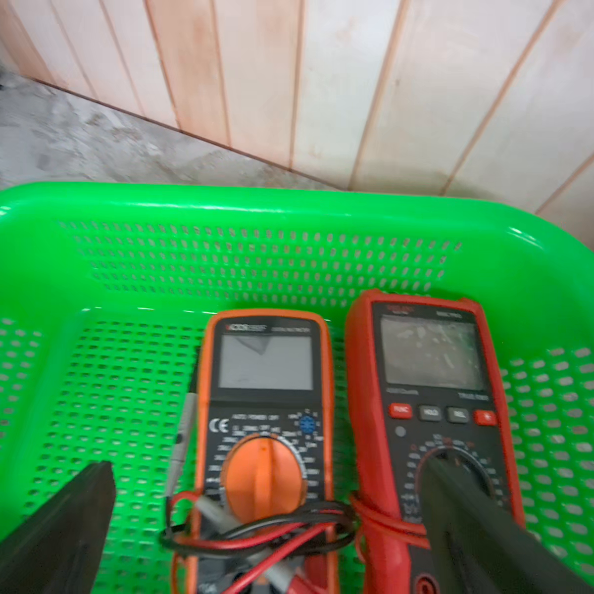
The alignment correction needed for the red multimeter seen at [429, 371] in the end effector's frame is 9 cm right and 3 cm down.
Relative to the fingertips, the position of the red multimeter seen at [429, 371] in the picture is higher.
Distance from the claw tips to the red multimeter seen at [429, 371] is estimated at 12 cm.
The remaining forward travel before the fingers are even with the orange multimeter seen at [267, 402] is 8 cm.
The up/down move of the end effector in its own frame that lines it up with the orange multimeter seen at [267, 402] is 5 cm down.
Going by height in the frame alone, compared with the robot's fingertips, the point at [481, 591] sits lower.
